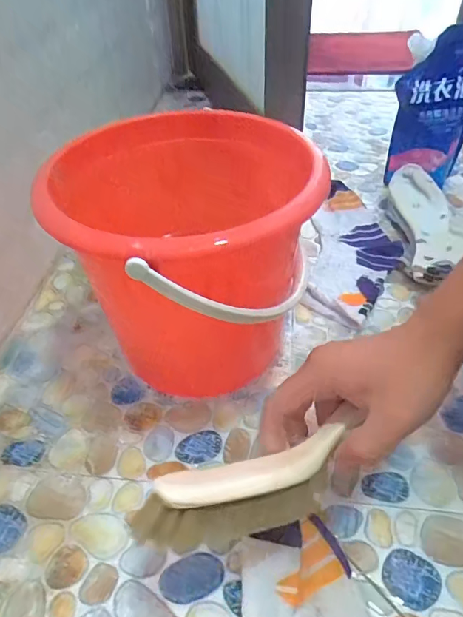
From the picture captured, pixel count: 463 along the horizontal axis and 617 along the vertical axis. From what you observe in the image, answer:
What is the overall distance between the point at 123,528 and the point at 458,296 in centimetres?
28.4

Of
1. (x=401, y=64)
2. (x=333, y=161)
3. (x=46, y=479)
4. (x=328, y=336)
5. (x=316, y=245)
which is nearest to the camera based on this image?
(x=46, y=479)

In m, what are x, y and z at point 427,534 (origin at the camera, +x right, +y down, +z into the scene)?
(0.142, 0.164, 0.324)

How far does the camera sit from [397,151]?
64.0cm

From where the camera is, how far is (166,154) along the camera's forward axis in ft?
1.382

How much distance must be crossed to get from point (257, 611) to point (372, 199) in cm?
55.7

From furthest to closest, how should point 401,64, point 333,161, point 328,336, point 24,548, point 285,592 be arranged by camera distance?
1. point 401,64
2. point 333,161
3. point 328,336
4. point 24,548
5. point 285,592

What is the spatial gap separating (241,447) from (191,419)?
5.2cm

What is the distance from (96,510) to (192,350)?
155mm

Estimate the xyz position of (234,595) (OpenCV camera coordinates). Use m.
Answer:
(0.002, 0.191, 0.297)

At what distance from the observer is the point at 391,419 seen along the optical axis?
26.1 cm

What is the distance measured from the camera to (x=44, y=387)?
42.8 cm

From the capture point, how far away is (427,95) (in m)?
0.573

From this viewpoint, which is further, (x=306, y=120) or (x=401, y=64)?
(x=401, y=64)

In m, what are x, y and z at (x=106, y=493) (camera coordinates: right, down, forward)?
(-0.098, 0.145, 0.350)

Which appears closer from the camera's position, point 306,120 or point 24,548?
point 24,548

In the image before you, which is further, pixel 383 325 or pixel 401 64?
pixel 401 64

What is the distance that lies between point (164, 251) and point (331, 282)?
0.976ft

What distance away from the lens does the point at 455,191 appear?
663 millimetres

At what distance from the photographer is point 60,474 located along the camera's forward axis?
36.3 centimetres

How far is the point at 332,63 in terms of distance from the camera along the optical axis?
1.147 metres

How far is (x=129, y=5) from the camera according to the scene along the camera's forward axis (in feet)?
3.461

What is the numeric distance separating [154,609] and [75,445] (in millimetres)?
146
